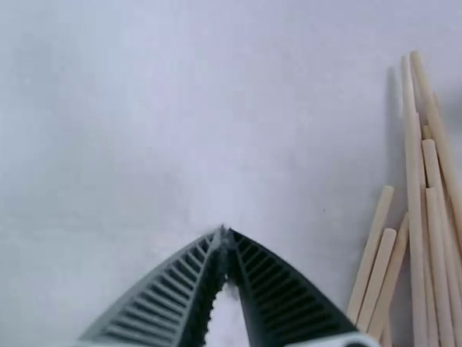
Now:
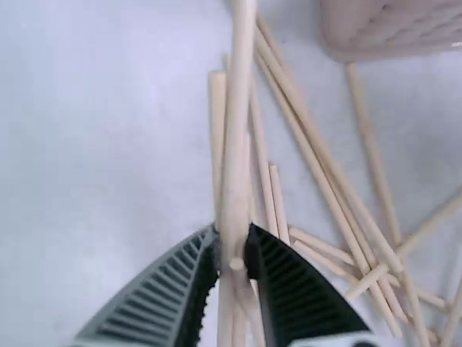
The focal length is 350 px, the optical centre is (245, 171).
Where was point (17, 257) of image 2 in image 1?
[47, 252]
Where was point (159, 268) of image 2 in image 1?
on the gripper
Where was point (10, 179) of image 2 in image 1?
[85, 159]
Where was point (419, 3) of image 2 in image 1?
out of view
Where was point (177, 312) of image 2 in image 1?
on the gripper
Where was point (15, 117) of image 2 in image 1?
[125, 95]
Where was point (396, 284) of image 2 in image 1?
out of view
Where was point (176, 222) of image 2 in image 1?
hidden
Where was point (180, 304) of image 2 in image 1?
on the gripper
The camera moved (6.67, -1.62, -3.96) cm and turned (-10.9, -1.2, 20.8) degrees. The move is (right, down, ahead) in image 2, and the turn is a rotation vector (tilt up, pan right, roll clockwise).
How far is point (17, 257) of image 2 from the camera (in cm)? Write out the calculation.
Same point in image 1: (47, 252)
Lens distortion: small
With the camera's turn undone = (47, 252) rotated by (10.9, 1.2, -20.8) degrees = (92, 245)
Disparity in x = 92 - 17 = 75 px
Pixels from centre = 92 - 245 = -153 px
Depth = (focal length × move right - pixels from centre × move ahead) / disparity = (350 × 6.67 - (-153) × (-3.96)) / 75 = (2334.5 - 605.88) / 75 = 1728.62 / 75 = 23.0 cm
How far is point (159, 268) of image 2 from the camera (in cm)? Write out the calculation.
Same point in image 1: it moves with the camera, so can't triangulate
Estimated depth ≈ 10.2 cm
